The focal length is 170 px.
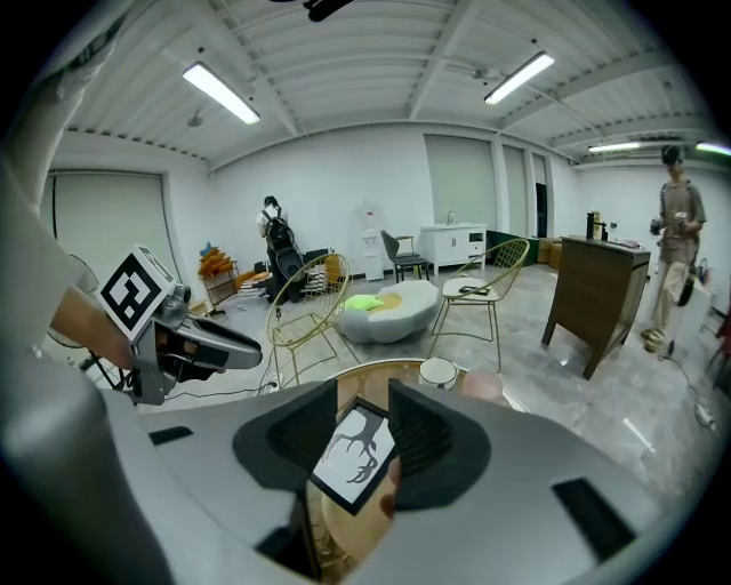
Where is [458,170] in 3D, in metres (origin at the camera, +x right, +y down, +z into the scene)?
(1.750, -2.361, 2.522)

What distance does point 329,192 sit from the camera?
254.9 cm

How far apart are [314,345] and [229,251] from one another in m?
2.895

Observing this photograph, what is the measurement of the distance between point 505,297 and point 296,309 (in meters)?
2.540

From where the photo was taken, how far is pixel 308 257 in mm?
2800

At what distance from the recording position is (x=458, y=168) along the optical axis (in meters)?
2.504

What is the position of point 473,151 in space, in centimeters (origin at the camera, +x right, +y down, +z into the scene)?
(209.3, -281.3, 236.5)

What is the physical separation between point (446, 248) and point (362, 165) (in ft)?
6.262

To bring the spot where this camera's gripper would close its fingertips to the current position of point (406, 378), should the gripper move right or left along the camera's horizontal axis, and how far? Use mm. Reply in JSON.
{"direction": "right", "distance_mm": 120}

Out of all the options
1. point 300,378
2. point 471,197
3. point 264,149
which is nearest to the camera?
point 300,378

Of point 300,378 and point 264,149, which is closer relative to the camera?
point 300,378

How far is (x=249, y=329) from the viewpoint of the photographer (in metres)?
1.792

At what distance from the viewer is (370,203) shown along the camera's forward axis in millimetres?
2489

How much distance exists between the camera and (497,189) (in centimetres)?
258.0

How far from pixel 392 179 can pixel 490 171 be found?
2.115 m

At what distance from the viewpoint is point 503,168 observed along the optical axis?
2335 millimetres

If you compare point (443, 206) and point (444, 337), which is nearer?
point (444, 337)

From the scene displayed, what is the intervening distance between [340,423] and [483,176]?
13.758ft

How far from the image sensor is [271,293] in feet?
7.833

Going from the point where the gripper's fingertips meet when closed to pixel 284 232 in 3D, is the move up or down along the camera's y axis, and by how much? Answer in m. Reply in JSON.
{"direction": "up", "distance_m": 0.895}

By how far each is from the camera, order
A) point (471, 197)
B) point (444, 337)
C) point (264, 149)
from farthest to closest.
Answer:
point (471, 197) → point (264, 149) → point (444, 337)

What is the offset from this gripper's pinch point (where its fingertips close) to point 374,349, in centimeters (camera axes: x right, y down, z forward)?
(8.1, 31.9, 112.6)

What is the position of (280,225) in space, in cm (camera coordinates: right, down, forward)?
(-104.1, -90.8, 193.6)

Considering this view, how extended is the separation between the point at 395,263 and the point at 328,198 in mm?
1700

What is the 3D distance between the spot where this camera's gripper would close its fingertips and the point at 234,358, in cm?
12.7

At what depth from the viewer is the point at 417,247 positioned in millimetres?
2902

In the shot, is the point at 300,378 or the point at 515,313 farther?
the point at 515,313
